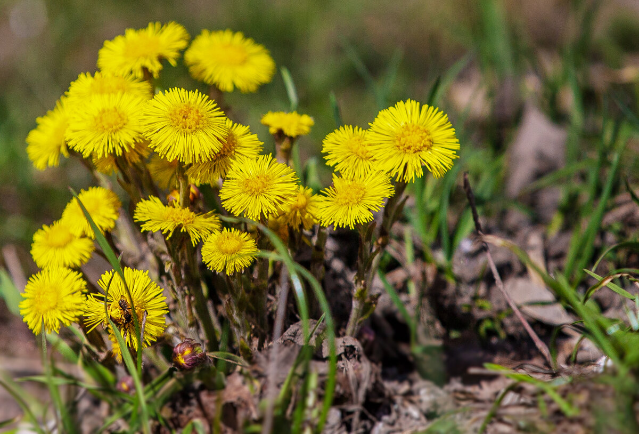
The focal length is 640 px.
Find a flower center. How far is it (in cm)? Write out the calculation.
Location: (413, 139)
Endpoints: (395, 138), (432, 139)
Size in pixels = sqrt((432 - 395)^2 + (139 - 138)^2) = 37 px
Physical size ≈ 1.1 cm
Depth = focal length * physical size / size in pixels = 640 * 1.1 / 37 = 19.0 cm
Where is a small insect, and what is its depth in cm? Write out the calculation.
Location: (124, 315)
Endpoints: (122, 295), (124, 338)
Size in pixels = sqrt((124 - 122)^2 + (338 - 295)^2) = 43 px
Physical size ≈ 1.3 cm
Depth = focal length * physical size / size in pixels = 640 * 1.3 / 43 = 19.3 cm
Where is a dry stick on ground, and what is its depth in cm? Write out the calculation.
Location: (498, 279)
Endpoints: (464, 173), (548, 366)
Size in pixels = sqrt((548 - 464)^2 + (366 - 173)^2) = 210 px
Physical size ≈ 6.8 cm
Depth = focal length * physical size / size in pixels = 640 * 6.8 / 210 = 20.7 cm
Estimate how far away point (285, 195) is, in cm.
18.5
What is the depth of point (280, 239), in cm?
20.0
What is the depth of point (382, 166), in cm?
18.6
